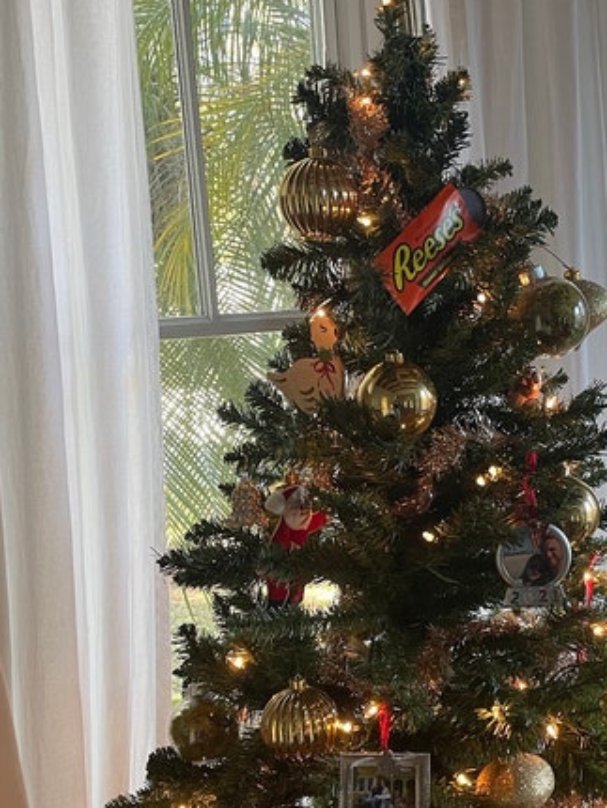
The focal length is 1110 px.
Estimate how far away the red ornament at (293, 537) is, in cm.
97.9
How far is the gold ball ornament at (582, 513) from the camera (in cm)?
99.7
